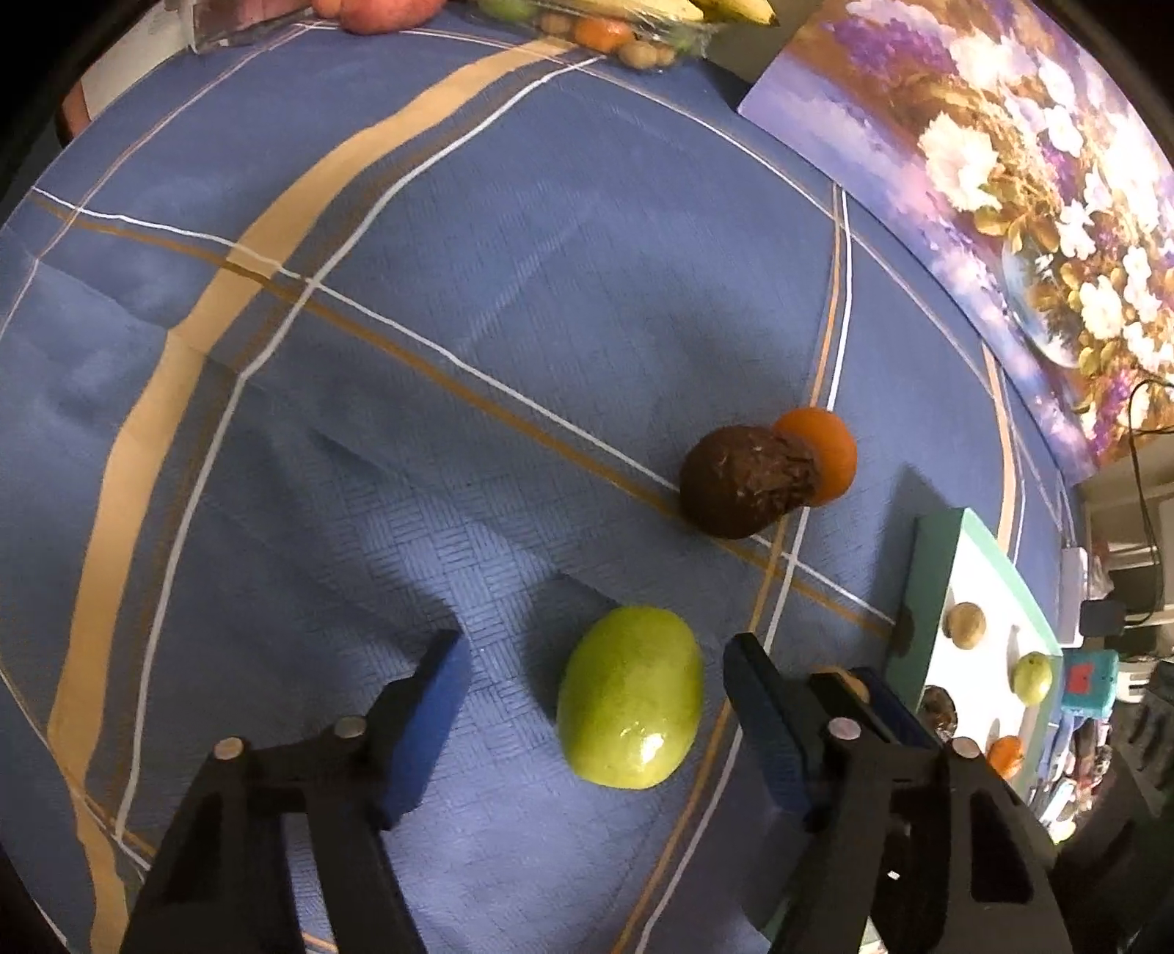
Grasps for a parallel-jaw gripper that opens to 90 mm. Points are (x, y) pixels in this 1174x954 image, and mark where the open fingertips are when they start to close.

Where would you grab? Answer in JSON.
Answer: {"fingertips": [[502, 736], [706, 641]]}

